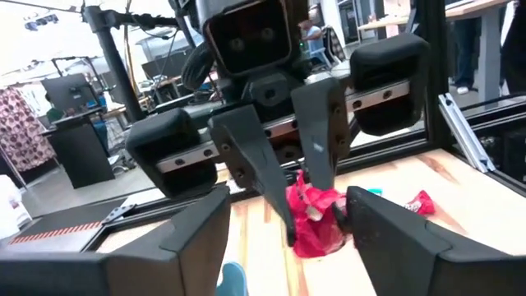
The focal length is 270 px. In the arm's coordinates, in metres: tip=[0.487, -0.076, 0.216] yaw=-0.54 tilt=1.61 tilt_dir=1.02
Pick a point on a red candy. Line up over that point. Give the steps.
Red candy: at (316, 222)
Spot straight below the gripper: (292, 207)
Error right in the image ~ 0.008 m
Error up in the image ~ -0.006 m
Image right, in the arm's axes = (cos(yaw), sin(yaw)) = (cos(-0.54), sin(-0.54)) = (0.858, -0.514)
Image up, in the arm's axes = (-sin(yaw), cos(yaw)) = (0.514, 0.858)
Move = error right * image right + error up * image up = 0.008 * (0.858, -0.514) + (-0.006) * (0.514, 0.858) = (0.004, -0.009) m
New position = tip + move = (0.487, -0.076) + (0.004, -0.009) = (0.491, -0.085) m
Length of the move = sqrt(0.004**2 + (-0.009)**2) = 0.010 m
Lined up already (within 0.02 m)? 0.010 < 0.02, so yes
